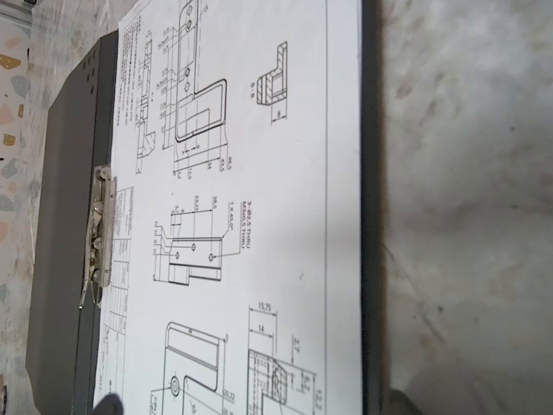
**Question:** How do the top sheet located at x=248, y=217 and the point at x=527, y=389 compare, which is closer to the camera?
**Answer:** the point at x=527, y=389

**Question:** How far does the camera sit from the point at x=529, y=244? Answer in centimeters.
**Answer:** roughly 8.1 cm

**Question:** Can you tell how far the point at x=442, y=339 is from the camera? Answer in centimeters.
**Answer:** roughly 9.2 cm

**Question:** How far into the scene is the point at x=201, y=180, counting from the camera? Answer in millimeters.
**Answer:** roughly 174 mm

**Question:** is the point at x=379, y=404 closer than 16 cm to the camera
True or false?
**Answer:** true

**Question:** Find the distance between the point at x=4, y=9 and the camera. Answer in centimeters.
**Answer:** roughly 67.5 cm

